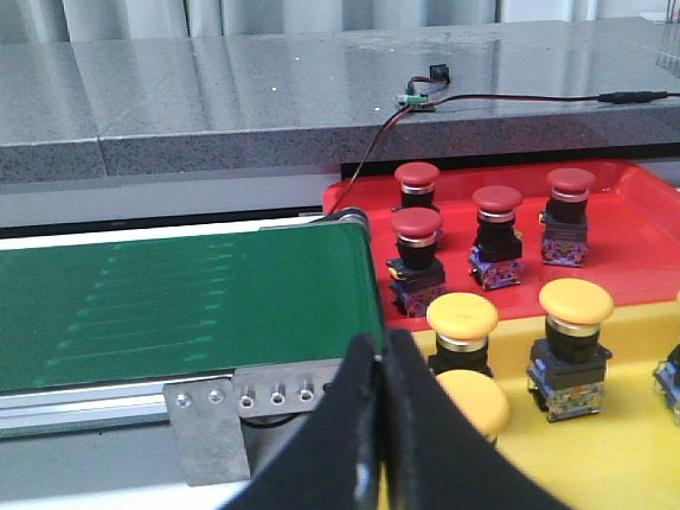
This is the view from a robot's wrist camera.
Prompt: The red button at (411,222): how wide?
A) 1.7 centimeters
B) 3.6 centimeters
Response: B) 3.6 centimeters

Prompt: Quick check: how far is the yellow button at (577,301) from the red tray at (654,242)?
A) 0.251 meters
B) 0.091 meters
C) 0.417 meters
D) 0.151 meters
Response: A) 0.251 meters

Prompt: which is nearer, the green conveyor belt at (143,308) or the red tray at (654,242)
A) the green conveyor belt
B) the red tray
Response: A) the green conveyor belt

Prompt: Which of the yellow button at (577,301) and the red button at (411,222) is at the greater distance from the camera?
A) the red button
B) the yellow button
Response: A) the red button

